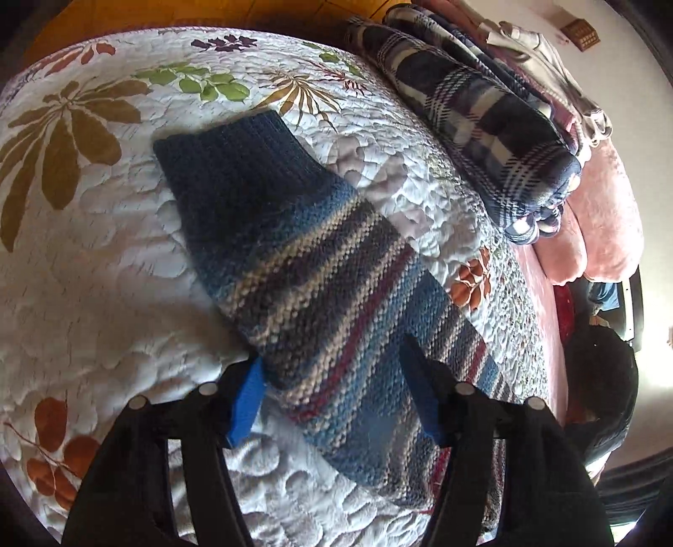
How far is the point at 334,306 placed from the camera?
0.11 metres

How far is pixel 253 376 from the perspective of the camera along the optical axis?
0.276 ft

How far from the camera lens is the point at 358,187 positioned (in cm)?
14.7

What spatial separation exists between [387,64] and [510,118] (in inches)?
8.45

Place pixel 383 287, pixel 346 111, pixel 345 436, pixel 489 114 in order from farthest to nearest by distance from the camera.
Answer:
pixel 489 114
pixel 346 111
pixel 383 287
pixel 345 436

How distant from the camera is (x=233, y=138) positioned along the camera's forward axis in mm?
109

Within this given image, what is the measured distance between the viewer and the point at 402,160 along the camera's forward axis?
0.596 feet

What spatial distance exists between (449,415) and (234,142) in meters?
0.14

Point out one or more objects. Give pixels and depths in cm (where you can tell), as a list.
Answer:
- dark blue cuff (236, 163): 10.7 cm
- folded plaid blanket (484, 126): 23.5 cm
- quilted bedspread (105, 260)

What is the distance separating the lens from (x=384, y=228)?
14.7cm

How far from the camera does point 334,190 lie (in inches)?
5.23

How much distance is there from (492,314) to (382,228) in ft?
0.46

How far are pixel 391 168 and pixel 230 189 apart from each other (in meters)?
0.12

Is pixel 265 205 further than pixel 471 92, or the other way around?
pixel 471 92

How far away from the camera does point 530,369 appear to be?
10.03 inches

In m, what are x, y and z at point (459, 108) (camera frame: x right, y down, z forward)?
(0.156, -0.215, 0.250)

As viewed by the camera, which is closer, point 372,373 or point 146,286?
point 146,286

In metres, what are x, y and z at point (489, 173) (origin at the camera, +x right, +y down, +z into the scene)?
(0.190, -0.129, 0.262)
